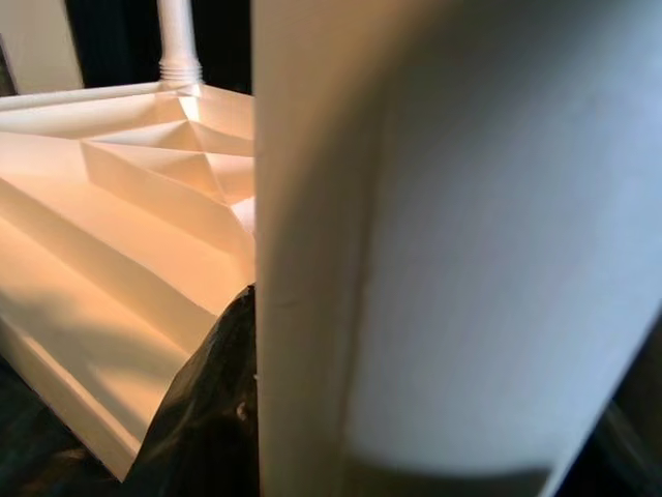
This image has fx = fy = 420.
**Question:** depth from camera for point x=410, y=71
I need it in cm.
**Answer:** 4.1cm

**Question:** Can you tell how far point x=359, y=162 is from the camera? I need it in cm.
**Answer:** 4.5cm

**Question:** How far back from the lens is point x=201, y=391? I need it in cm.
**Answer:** 6.2cm

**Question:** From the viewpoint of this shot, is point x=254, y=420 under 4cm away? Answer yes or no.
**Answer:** no

